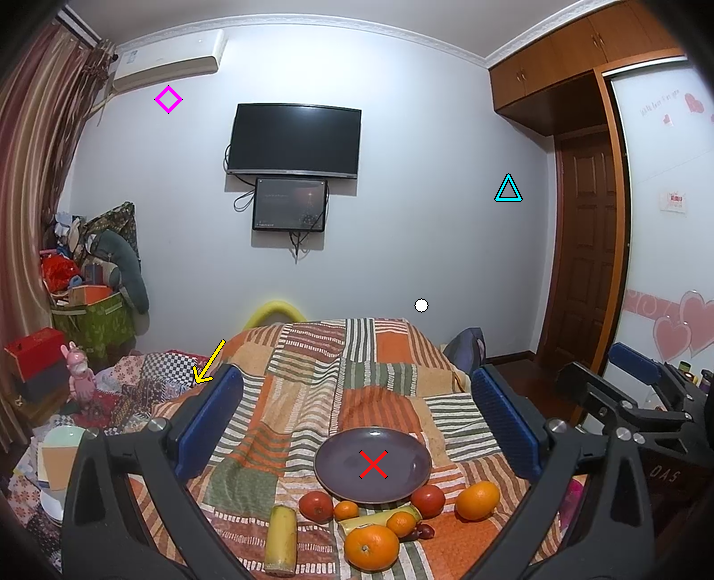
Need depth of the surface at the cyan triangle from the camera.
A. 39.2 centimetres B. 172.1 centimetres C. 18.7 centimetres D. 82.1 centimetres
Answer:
B.
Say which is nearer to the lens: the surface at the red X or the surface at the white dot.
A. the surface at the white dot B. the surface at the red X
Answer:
B.
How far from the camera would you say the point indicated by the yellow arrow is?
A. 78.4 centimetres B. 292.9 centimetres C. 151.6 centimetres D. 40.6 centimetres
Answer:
A.
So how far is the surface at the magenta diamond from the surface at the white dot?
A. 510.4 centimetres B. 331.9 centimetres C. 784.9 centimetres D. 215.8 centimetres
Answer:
D.
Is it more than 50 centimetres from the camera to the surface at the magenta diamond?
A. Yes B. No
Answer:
A.
